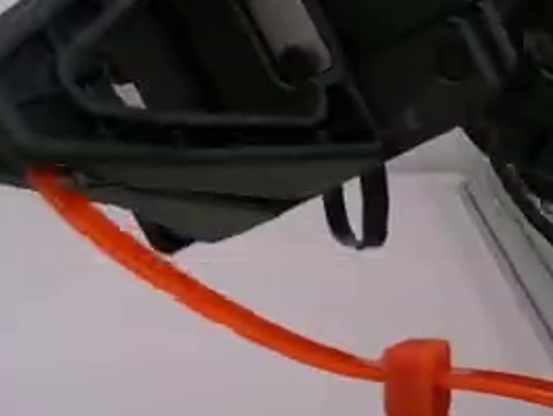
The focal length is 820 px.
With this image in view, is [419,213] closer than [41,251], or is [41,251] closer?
[41,251]

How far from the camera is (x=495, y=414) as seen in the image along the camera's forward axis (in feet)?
1.955

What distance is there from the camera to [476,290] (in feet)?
2.433

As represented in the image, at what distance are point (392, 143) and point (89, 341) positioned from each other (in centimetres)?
55.8

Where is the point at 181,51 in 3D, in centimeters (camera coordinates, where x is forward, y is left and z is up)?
(16.5, 1.8, 3.0)

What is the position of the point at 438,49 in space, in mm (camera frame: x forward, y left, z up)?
(162, -32, 32)

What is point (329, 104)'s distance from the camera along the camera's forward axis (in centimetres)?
16.2

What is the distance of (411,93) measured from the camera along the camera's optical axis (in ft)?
0.547

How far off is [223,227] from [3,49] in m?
0.070

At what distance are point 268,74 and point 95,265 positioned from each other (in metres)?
0.648

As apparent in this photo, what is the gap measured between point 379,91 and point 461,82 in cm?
1.7

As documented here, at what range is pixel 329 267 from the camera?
78.2 cm

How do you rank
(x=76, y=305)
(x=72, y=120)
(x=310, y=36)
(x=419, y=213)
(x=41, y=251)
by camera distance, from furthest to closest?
(x=419, y=213)
(x=41, y=251)
(x=76, y=305)
(x=310, y=36)
(x=72, y=120)

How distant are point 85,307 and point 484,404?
0.341 m

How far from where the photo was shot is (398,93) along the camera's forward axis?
6.61 inches

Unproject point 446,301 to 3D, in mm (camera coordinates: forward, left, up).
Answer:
(728, -153, -85)

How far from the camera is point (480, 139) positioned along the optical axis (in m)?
0.266

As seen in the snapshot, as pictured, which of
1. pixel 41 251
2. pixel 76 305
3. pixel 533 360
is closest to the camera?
pixel 533 360

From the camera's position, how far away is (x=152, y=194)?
14.3 centimetres

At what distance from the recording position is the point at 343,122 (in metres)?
0.164

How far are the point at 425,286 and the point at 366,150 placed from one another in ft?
1.981

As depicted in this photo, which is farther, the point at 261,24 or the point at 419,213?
the point at 419,213

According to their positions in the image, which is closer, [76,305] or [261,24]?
[261,24]
